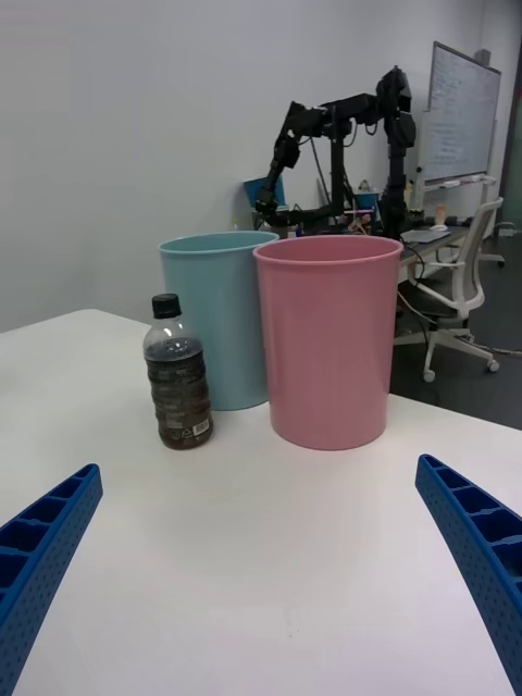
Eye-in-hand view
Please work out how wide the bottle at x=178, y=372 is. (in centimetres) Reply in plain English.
The real width of the bottle at x=178, y=372 is roughly 6.5 cm.
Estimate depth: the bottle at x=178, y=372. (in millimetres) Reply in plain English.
Seen from the camera, the bottle at x=178, y=372 lies at a depth of 476 mm.
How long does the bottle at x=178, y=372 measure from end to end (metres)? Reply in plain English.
Along its longest axis, the bottle at x=178, y=372 measures 0.187 m.
